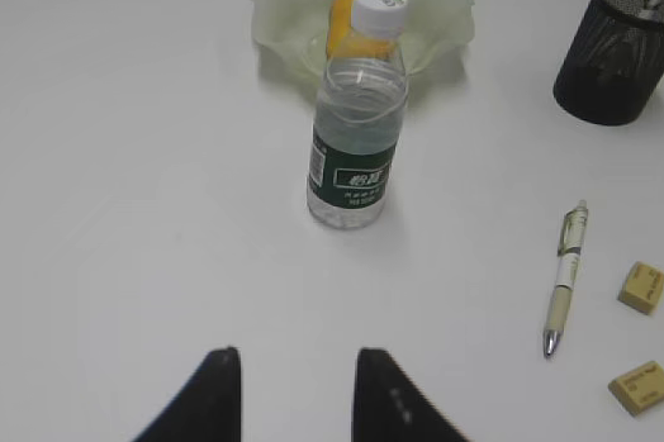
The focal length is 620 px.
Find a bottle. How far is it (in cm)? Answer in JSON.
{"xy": [365, 84], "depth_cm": 36.6}
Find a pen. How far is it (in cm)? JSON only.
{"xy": [570, 239], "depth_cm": 43.9}
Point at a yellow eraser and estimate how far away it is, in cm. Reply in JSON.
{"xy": [646, 385], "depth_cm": 36.6}
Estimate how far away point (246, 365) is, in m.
0.378
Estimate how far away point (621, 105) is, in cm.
53.7
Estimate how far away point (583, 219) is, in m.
0.455
